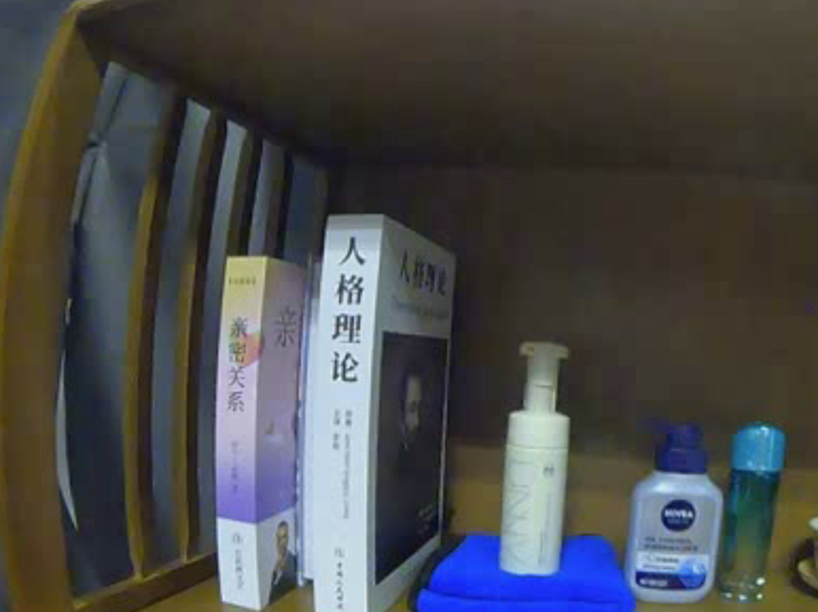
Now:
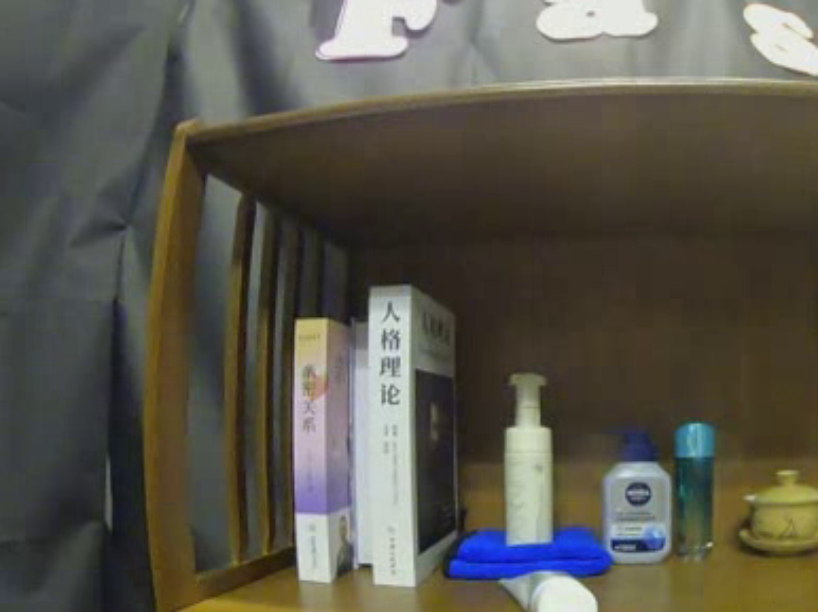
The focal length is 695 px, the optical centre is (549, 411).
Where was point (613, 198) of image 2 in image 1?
[677, 116]
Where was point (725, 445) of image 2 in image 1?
[794, 457]
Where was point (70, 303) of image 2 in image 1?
hidden
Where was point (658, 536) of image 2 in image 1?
[697, 572]
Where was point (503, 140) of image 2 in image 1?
[529, 15]
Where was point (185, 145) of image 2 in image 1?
[76, 19]
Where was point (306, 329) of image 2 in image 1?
[238, 270]
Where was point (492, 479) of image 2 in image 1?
[491, 474]
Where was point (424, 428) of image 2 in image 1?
[396, 411]
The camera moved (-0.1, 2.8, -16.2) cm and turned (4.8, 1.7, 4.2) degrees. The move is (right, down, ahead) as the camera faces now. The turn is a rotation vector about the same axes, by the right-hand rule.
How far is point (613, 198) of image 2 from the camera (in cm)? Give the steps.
Match in image 1: (677, 116)
Lens distortion: too large to triangulate
Depth by eye ~ 60.2 cm
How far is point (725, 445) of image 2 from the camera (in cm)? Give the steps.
Match in image 1: (794, 457)
Lens distortion: too large to triangulate
Depth by eye ~ 71.1 cm
